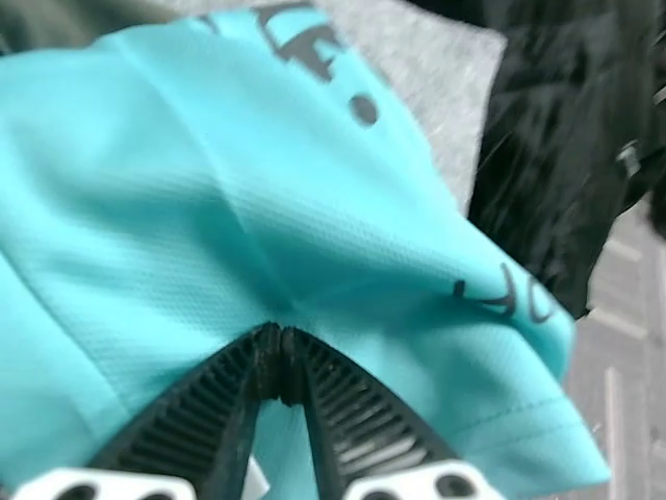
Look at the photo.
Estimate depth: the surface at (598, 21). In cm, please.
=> The depth is 55.9 cm.
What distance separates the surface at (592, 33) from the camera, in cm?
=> 55.5 cm.
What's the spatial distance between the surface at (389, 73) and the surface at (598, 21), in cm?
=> About 45.0 cm.
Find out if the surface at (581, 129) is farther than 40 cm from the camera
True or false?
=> True
